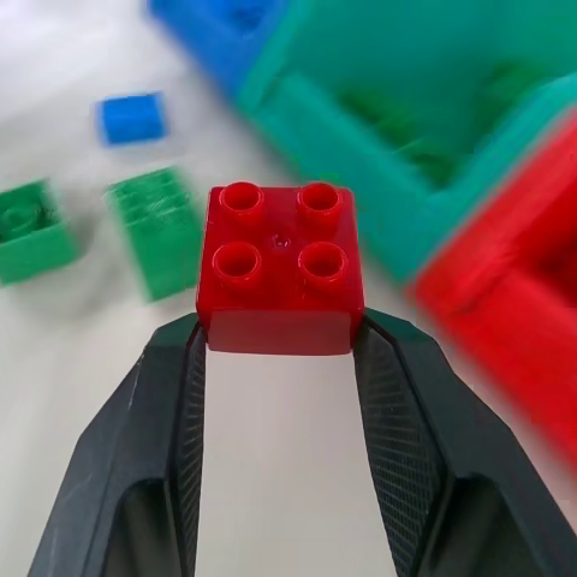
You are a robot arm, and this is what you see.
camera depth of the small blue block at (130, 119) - 24 cm
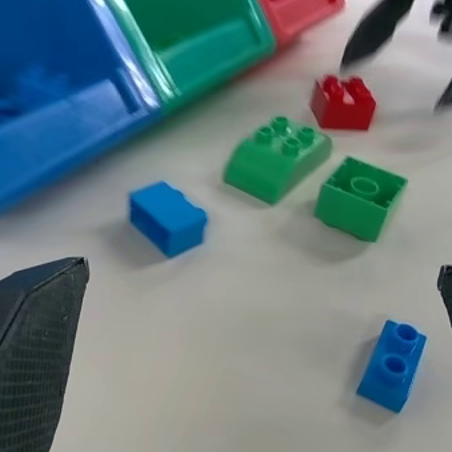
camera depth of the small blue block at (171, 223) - 22 cm
